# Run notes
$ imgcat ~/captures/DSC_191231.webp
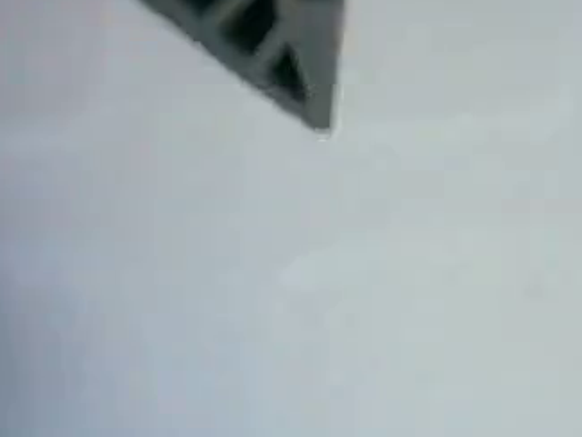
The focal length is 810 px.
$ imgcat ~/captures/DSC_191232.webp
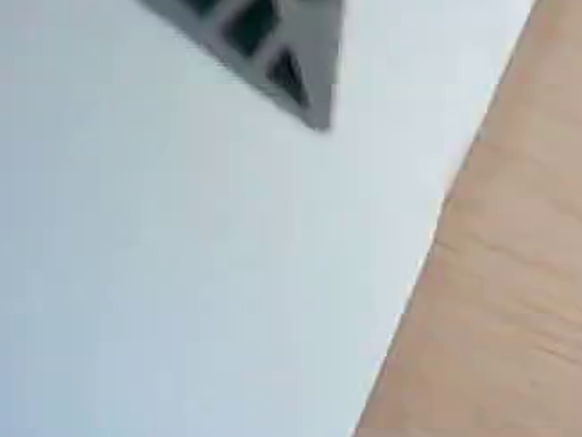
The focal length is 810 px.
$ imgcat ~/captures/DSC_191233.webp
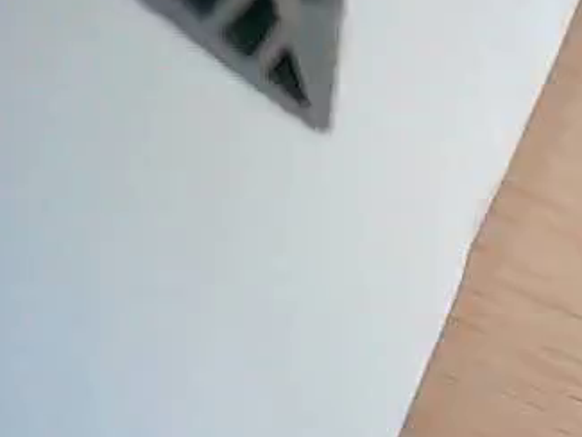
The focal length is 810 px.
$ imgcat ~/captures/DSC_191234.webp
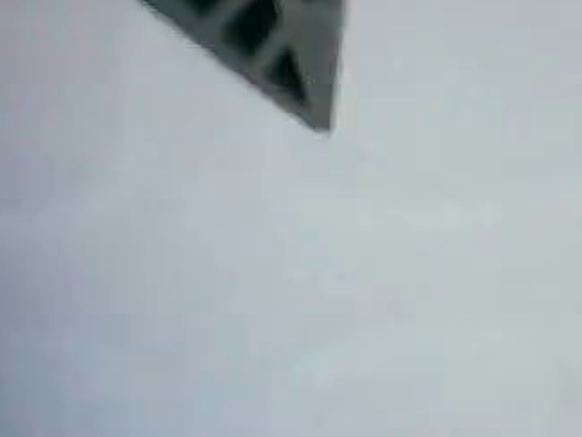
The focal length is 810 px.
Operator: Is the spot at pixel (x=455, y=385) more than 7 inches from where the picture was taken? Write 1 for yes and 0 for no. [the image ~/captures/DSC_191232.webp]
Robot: 1
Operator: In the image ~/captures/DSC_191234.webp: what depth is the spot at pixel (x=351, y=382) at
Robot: about 9.5 inches
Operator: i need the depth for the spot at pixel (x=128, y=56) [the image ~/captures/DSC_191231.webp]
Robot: about 11.1 inches
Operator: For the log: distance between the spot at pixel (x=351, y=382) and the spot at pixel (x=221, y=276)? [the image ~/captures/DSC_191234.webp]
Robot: about 2.0 inches
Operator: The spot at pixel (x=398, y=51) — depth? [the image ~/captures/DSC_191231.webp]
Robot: about 10.7 inches
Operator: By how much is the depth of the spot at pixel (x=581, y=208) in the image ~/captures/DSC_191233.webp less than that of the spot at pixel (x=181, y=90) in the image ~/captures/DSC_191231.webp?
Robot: 1.8 inches
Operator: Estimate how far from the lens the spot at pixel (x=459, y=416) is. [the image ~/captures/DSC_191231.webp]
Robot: about 9.7 inches
